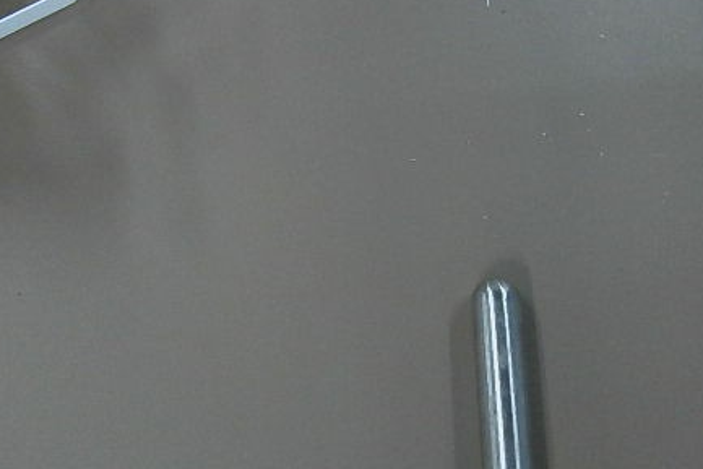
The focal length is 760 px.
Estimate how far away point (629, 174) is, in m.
0.412
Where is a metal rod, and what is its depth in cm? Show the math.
Pixel: (499, 307)
Opposite edges: (482, 422), (528, 419)
Span in pixels = sqrt((528 - 482)^2 + (422 - 419)^2) = 46 px
Real span ≈ 2.2 cm
Depth = focal length * real span / span in pixels = 760 * 2.2 / 46 = 36.3 cm
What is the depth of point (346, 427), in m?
0.371
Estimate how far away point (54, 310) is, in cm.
37.4
